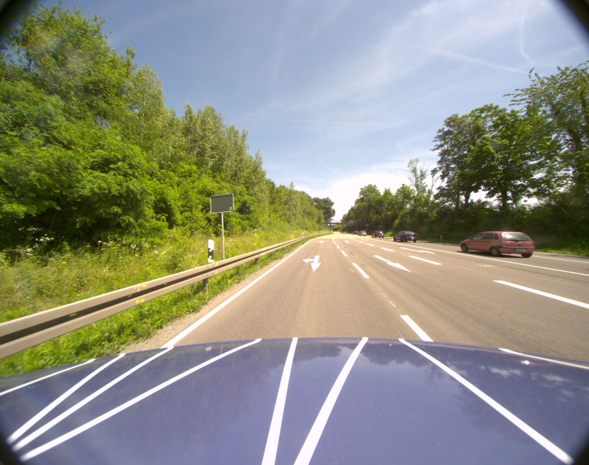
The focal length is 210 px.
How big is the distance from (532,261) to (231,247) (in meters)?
16.1

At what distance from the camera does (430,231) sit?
38979 mm

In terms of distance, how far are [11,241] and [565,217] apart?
33140mm

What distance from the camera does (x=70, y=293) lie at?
4641 millimetres

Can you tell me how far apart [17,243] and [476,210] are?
133 feet

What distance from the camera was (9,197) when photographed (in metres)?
4.66

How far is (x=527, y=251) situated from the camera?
31.8 feet

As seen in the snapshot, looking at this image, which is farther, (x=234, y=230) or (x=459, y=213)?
(x=459, y=213)

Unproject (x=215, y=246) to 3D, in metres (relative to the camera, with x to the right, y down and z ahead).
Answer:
(-4.64, 0.68, 11.94)

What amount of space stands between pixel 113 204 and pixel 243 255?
718cm

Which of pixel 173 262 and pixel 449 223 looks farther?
pixel 449 223

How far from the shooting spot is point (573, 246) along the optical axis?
1607 centimetres

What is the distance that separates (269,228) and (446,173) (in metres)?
39.1

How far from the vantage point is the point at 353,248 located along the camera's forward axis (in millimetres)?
19221

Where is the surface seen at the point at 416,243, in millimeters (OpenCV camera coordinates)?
(15264, 1040, 26206)

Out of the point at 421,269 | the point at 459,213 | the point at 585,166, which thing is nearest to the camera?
the point at 421,269

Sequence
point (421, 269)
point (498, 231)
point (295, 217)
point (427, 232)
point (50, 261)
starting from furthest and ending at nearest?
point (295, 217), point (427, 232), point (498, 231), point (421, 269), point (50, 261)

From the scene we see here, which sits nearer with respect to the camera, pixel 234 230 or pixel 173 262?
pixel 173 262

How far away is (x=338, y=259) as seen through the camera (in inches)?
467

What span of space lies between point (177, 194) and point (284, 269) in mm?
7913

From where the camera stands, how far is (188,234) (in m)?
10.8

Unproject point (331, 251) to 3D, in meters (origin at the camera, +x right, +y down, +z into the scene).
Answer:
(2.87, 1.33, 16.43)

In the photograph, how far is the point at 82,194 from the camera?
17.6 ft
